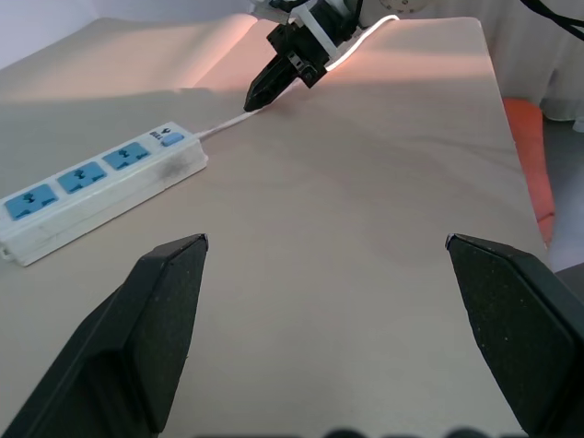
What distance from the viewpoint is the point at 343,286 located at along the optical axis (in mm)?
239

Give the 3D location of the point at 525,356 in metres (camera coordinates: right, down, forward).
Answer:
(0.045, 0.027, 0.070)

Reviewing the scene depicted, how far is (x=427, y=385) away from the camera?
0.617 ft

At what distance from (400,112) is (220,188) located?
214 mm

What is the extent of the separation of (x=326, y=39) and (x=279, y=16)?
0.053m

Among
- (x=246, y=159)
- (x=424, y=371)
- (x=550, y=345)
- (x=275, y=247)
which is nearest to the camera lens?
(x=550, y=345)

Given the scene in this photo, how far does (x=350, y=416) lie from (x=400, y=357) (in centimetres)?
4.3

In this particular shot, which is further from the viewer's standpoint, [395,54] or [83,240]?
[395,54]

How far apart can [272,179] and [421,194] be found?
5.07 inches

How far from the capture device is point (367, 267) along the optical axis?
0.813 ft

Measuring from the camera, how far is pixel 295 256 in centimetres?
26.1

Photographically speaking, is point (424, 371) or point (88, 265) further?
point (88, 265)

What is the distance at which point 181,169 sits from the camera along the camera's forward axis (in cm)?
33.9

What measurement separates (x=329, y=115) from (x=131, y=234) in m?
0.240

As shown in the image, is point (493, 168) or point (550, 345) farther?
point (493, 168)

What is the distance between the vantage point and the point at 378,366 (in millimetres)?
198

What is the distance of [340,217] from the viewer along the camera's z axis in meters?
0.286

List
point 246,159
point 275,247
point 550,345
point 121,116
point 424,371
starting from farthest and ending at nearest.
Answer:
point 121,116, point 246,159, point 275,247, point 424,371, point 550,345

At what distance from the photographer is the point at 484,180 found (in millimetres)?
306

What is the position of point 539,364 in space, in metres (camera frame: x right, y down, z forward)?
(0.045, 0.027, 0.066)

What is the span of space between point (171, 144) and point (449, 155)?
0.257 meters

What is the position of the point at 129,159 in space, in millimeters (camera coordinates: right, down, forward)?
(-144, -53, 321)

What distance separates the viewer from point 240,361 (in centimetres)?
20.8
